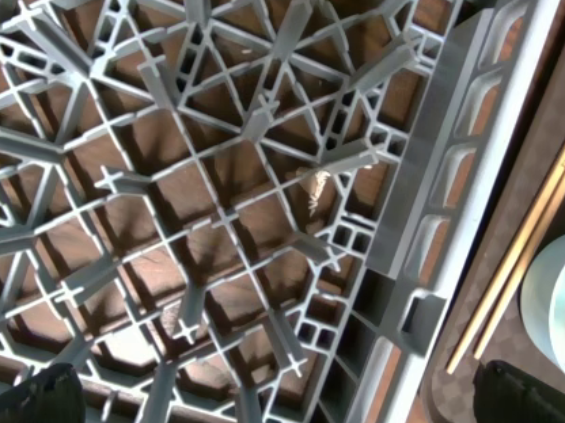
State the lateral offset of the grey dish rack at pixel x=406, y=244 with respect to the gripper tips. Round it. Say it as you would aloud. -> Right eight centimetres.
How far in the gripper's pointing direction does the grey dish rack at pixel x=406, y=244 lie beyond the fingertips? Round it. Say it as you would aloud. -> Fifteen centimetres.
